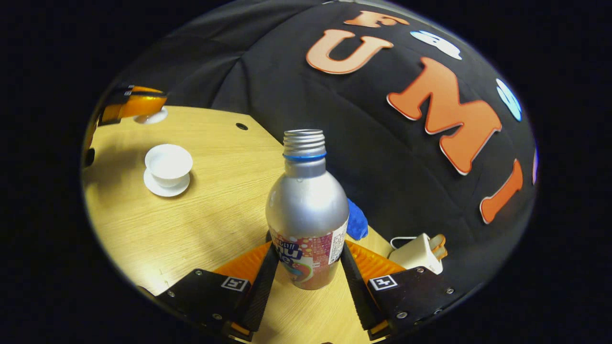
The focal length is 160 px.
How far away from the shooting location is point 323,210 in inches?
3.58

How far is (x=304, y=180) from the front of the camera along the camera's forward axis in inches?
3.72

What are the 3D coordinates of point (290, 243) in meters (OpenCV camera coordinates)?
(-0.011, 0.052, 0.095)

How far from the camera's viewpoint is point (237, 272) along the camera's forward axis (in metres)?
0.08

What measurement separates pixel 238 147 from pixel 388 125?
1.532 feet

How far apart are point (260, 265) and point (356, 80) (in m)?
0.53

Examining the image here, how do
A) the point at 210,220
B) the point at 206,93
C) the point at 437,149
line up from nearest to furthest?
the point at 210,220
the point at 437,149
the point at 206,93

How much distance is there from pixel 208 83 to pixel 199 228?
0.65m

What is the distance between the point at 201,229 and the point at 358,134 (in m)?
0.48

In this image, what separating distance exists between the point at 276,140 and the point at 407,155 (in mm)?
495

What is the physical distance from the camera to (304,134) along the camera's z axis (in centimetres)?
8.9

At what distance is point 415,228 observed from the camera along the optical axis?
1.376 ft

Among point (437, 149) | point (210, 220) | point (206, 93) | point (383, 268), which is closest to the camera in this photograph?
point (383, 268)

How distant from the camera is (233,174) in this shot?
0.35 meters

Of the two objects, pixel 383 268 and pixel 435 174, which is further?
pixel 435 174

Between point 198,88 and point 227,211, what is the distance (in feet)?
2.09

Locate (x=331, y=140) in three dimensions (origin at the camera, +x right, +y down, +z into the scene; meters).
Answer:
(0.081, -0.136, 0.507)

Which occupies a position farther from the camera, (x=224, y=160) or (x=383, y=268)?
(x=224, y=160)

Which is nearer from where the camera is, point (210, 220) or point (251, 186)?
point (210, 220)

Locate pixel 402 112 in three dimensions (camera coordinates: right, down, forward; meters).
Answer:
(0.275, -0.208, 0.347)

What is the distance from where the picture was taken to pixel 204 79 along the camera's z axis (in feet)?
1.35

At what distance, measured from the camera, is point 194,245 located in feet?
0.55

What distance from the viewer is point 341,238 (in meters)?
0.11
